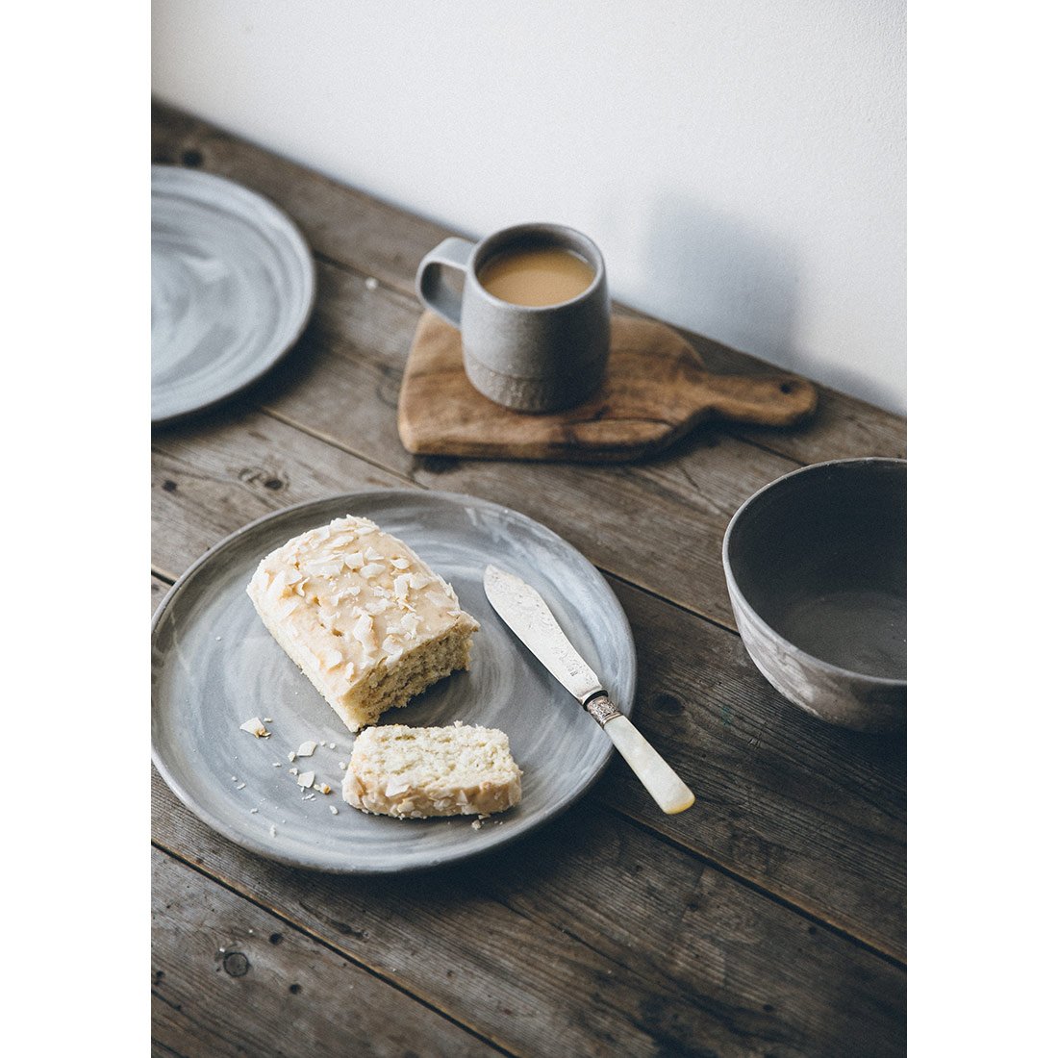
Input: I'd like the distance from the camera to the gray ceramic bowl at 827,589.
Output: 99.3 centimeters
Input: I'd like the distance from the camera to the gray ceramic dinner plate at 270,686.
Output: 96.1 centimeters
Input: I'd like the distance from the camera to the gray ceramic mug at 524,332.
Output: 104.0 centimeters
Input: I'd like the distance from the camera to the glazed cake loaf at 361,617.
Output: 93.6 centimeters
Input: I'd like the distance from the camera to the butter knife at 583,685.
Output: 93.6 centimeters
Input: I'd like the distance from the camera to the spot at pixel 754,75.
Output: 101.6 centimeters
